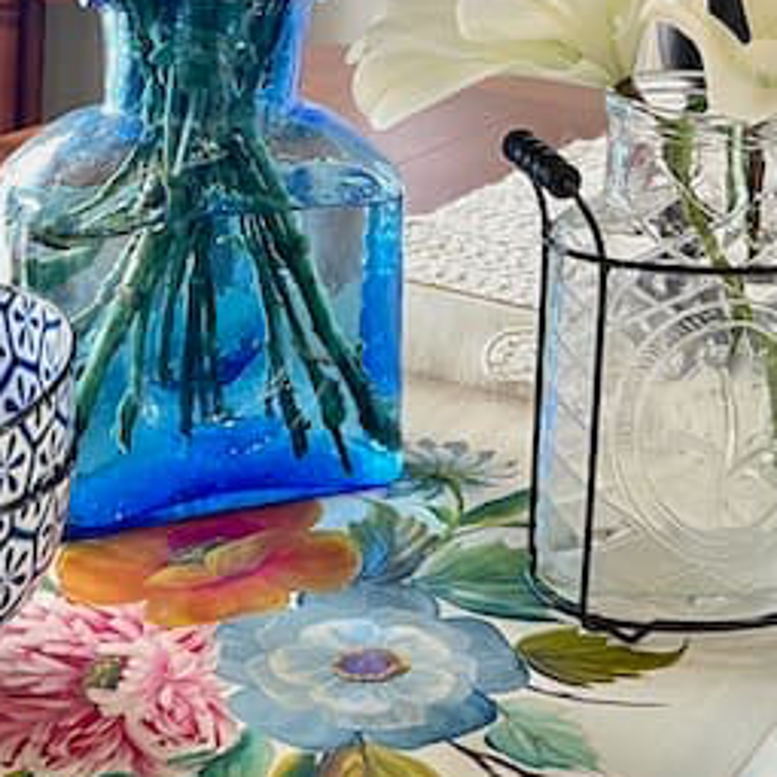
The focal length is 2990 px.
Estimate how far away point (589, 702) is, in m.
0.927
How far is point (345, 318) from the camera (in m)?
1.047
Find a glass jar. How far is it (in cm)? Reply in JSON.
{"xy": [693, 370], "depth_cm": 95.3}
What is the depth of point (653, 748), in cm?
90.5
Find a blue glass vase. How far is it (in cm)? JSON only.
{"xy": [211, 266], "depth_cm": 103.0}
